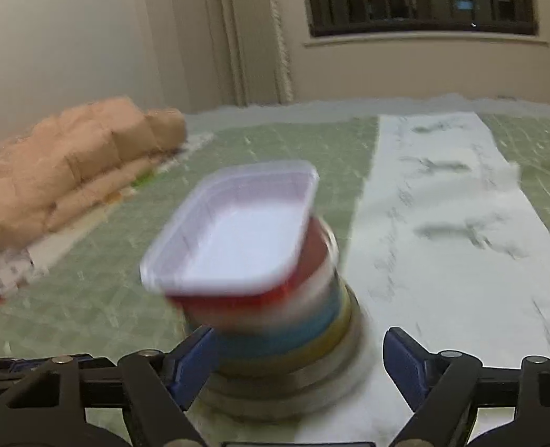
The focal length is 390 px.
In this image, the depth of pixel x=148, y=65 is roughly 1.792 metres.
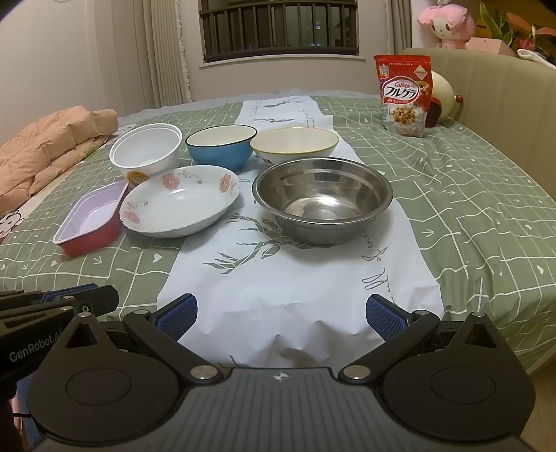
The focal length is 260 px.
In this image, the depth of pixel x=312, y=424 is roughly 0.040 metres.
